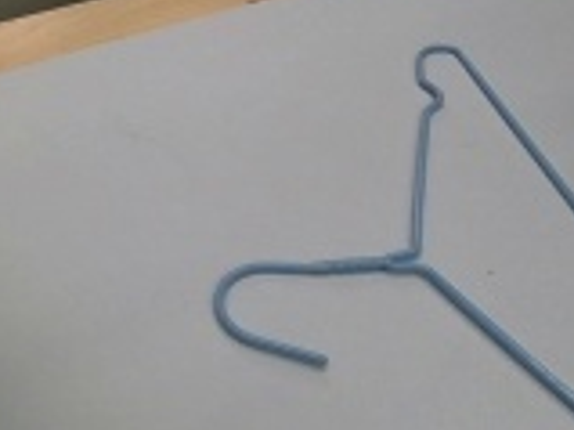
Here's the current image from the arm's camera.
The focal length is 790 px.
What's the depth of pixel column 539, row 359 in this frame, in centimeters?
33.9 cm
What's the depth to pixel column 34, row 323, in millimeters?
314 mm
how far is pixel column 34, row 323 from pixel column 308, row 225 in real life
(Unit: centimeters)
13.9 cm
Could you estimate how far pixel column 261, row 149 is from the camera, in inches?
16.8 in
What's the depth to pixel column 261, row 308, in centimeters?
33.8 cm
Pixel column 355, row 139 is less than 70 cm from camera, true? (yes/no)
Yes
